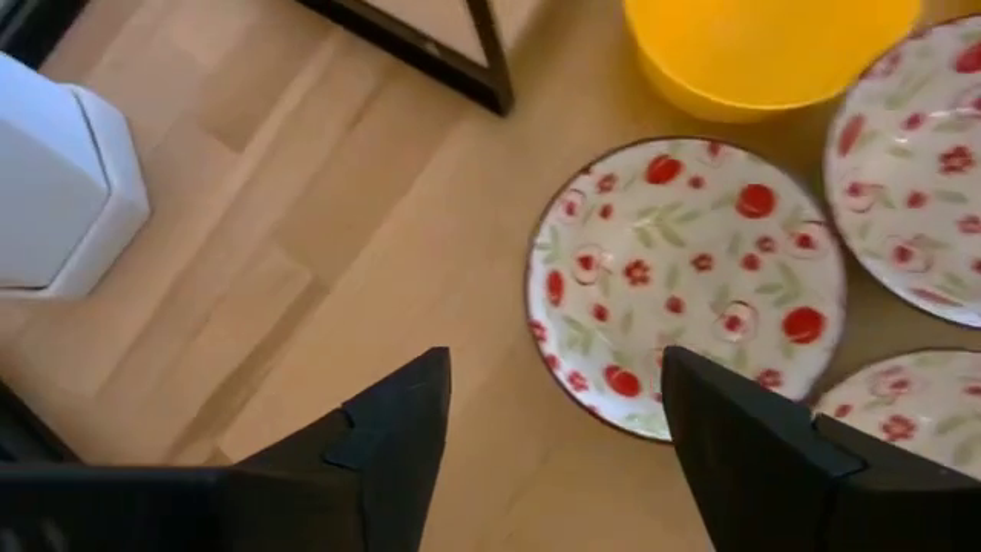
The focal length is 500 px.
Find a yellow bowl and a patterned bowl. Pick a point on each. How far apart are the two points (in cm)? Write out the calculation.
Yellow bowl: pixel (747, 60), depth ≈ 25.7 cm
Patterned bowl: pixel (685, 253), depth ≈ 25.7 cm
Difference across the image ≈ 10.6 cm
Depth difference = 25.7 − 25.7 = 0.0 cm
Distance = √(difference across the image² + depth difference²) = √(10.6² + 0.0²) = 10.6 cm
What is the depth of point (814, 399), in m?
0.24
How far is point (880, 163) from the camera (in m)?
0.24
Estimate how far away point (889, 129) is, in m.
0.24
